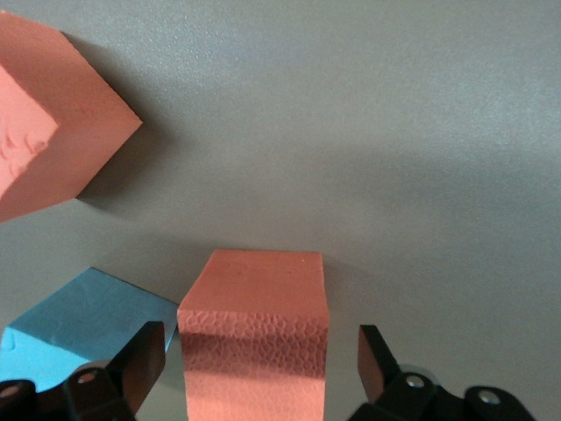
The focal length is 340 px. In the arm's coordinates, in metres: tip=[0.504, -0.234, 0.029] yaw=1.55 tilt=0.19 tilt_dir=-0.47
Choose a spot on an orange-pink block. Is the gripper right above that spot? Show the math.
Orange-pink block: pixel (254, 319)
Where the gripper would land: (261, 342)
Error right in the image ≈ 0.001 m
Error up in the image ≈ 0.028 m
Image right, in the arm's axes = (cos(yaw), sin(yaw)) = (cos(1.55), sin(1.55)) = (0.021, 1.000)
Image up, in the arm's axes = (-sin(yaw), cos(yaw)) = (-1.000, 0.021)
Move = error right × image right + error up × image up = 0.001 × (0.021, 1.000) + 0.028 × (-1.000, 0.021) = (-0.028, 0.002) m
Target = tip + move = (0.504, -0.234) + (-0.028, 0.002) = (0.476, -0.232) m
Length of the move = √((-0.028)² + 0.002²) = 0.028 m
Lined up (within 0.02 m)? 0.028 ≥ 0.02, so no
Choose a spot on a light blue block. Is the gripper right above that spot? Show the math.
Light blue block: pixel (82, 324)
Where the gripper would land: (261, 342)
Error right in the image ≈ -0.087 m
Error up in the image ≈ 0.009 m
Image right, in the arm's axes = (cos(yaw), sin(yaw)) = (cos(1.55), sin(1.55)) = (0.021, 1.000)
Image up, in the arm's axes = (-sin(yaw), cos(yaw)) = (-1.000, 0.021)
Move = error right × image right + error up × image up = -0.087 × (0.021, 1.000) + 0.009 × (-1.000, 0.021) = (-0.011, -0.087) m
Target = tip + move = (0.504, -0.234) + (-0.011, -0.087) = (0.493, -0.321) m
Length of the move = √((-0.011)² + (-0.087)²) = 0.088 m
Lined up (within 0.02 m)? 0.088 ≥ 0.02, so no
